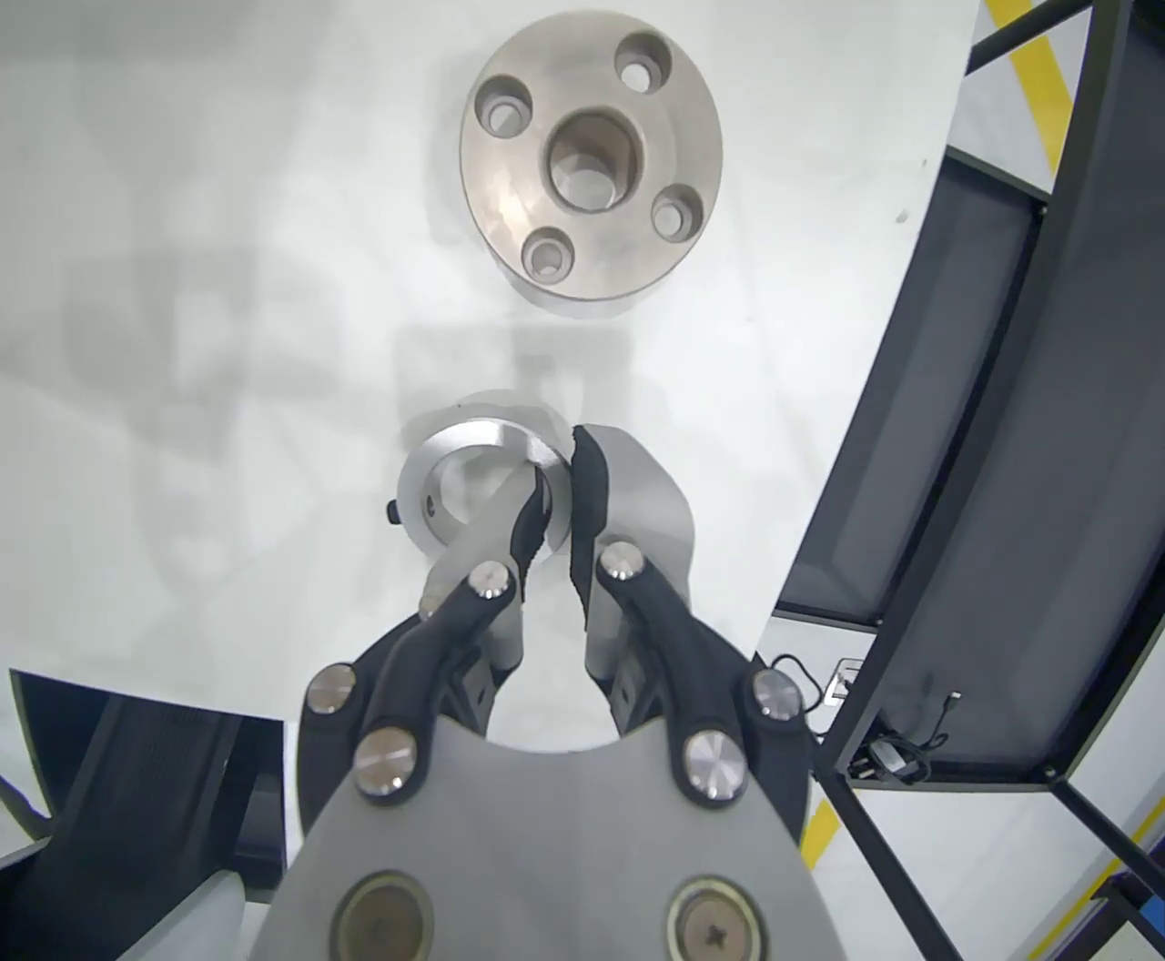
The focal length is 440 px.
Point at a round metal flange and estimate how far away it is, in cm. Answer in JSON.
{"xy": [592, 155], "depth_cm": 10.4}
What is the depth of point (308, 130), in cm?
10.3
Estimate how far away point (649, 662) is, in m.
0.071
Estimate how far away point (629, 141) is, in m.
0.089
